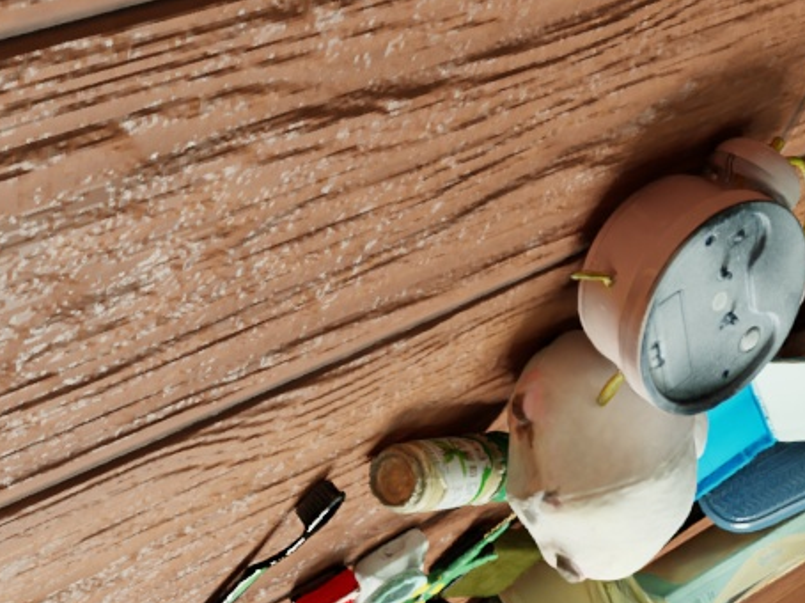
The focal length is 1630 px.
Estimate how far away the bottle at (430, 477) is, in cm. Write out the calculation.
Opposite edges: (368, 480), (507, 464)
Physical size: about 7.7 cm
Size in the image = sqrt((507 - 368)^2 + (480 - 464)^2) = 140 px
Distance from the camera = focal length * physical size / size in the image = 1630 * 7.7 / 140 = 89.7 cm
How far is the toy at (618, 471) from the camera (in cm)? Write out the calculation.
Opposite edges: (581, 331), (581, 581)
Physical size: about 14.2 cm
Size in the image = 581 - 331 = 250 px
Distance from the camera = focal length * physical size / size in the image = 1630 * 14.2 / 250 = 92.6 cm
